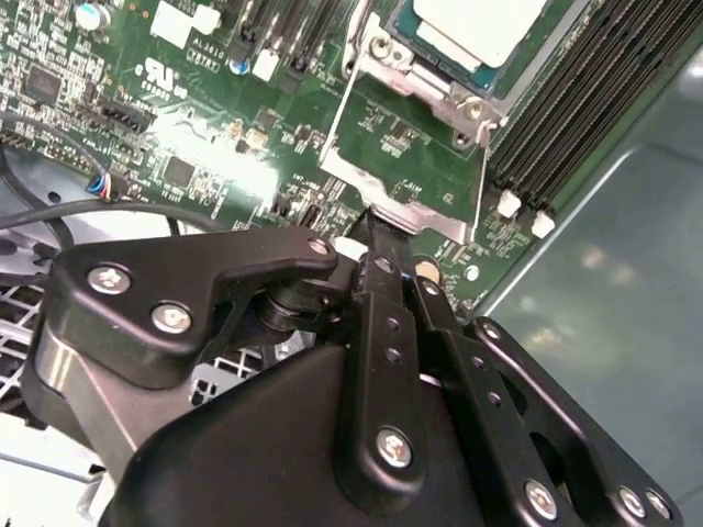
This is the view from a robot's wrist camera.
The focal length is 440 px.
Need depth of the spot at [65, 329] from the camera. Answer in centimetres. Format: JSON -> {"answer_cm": 6.5}
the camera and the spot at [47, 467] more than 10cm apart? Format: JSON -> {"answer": true}
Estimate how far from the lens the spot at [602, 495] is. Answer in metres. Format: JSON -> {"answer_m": 0.081}
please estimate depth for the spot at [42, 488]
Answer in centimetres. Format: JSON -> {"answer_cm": 16.3}
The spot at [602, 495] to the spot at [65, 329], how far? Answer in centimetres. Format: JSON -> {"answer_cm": 9.8}
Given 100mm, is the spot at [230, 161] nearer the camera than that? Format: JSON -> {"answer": false}
